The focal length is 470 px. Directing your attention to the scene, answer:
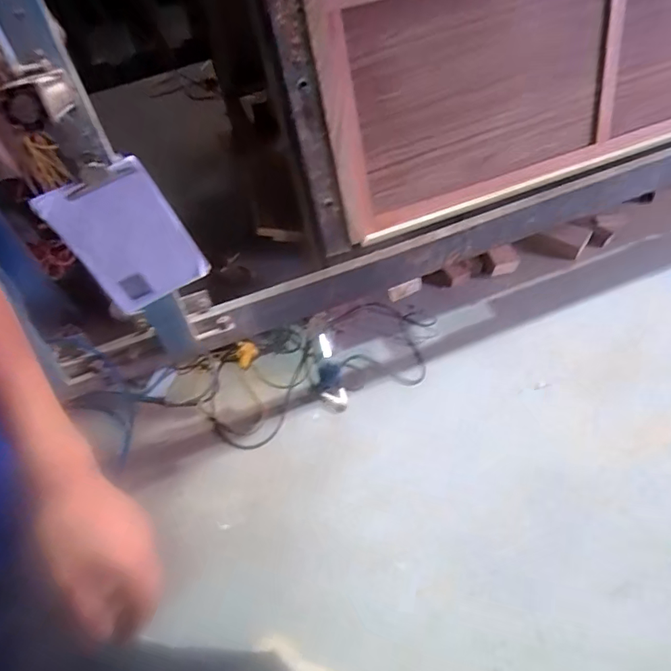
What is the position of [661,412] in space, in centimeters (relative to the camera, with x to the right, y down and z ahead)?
(92.3, 21.9, 134.4)

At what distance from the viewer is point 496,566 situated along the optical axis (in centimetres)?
120.6

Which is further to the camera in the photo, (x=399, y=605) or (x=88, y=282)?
(x=88, y=282)

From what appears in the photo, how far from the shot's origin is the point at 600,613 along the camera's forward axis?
1.122 m

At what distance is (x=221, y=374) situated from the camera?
1577mm

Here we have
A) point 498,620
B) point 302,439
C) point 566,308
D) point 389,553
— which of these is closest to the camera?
point 498,620

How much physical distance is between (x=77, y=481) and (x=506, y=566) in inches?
44.46

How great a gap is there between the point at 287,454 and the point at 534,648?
0.775 m

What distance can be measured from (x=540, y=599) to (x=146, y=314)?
1185mm

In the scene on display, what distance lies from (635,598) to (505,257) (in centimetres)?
108.0

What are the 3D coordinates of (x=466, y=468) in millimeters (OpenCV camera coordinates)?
(373, 379, 1350)

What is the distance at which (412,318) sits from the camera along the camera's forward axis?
1628 mm

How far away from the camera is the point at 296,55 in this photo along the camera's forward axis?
111.4 centimetres

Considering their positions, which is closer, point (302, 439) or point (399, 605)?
point (399, 605)

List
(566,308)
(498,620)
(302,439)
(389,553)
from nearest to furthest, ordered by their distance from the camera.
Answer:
(498,620), (389,553), (302,439), (566,308)

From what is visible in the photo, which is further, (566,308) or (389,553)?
(566,308)

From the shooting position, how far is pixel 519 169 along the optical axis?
1461mm

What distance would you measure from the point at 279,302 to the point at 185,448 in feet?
1.836

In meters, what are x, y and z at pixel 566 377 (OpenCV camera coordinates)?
(0.707, 0.129, 1.450)

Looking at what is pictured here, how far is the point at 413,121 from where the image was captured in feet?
4.317

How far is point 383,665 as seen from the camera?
1.147 metres

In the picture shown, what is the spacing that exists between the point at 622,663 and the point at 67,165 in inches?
79.18

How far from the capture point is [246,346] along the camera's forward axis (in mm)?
1592
